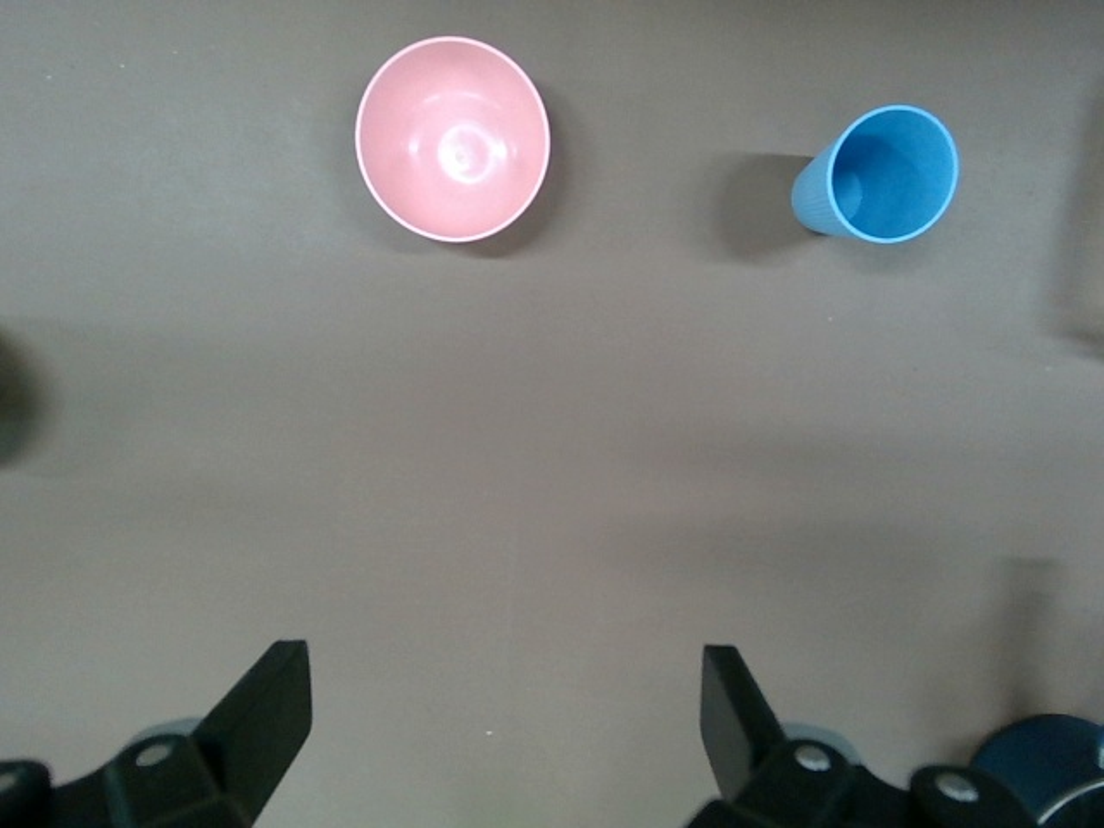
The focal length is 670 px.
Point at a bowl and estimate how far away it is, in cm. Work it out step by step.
Pixel: (454, 142)
Opposite edges: (381, 67), (523, 209)
Apparent span = sqrt((523 - 381)^2 + (209 - 67)^2) = 201 px
Physical span: about 13.6 cm
Distance from the camera = focal length * physical span / apparent span = 670 * 13.6 / 201 = 45.3 cm
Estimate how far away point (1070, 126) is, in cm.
50.9
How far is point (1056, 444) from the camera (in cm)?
56.0
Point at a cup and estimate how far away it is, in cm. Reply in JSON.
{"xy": [880, 185], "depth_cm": 49.1}
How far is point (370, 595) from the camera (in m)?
0.59
